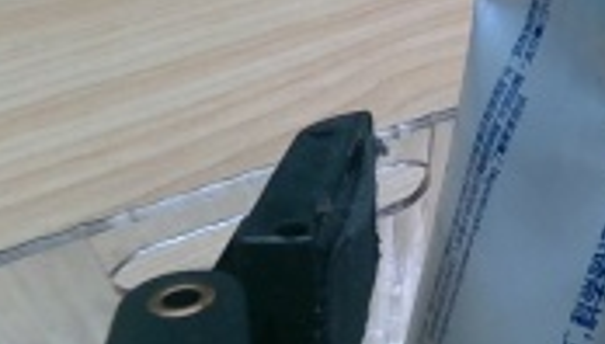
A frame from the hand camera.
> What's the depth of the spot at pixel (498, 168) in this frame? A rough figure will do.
~8 cm
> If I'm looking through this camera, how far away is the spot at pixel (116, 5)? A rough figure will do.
~30 cm
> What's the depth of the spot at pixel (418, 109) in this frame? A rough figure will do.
~27 cm
